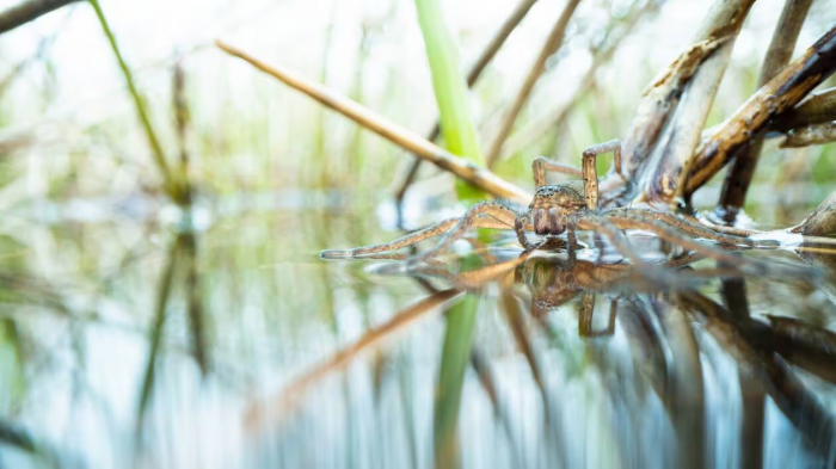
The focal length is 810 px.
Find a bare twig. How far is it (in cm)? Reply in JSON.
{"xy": [389, 130], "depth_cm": 13.8}
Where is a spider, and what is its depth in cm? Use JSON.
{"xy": [567, 218], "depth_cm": 10.0}
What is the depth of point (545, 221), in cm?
10.4
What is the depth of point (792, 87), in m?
0.107
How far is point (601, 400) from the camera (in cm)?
5.6
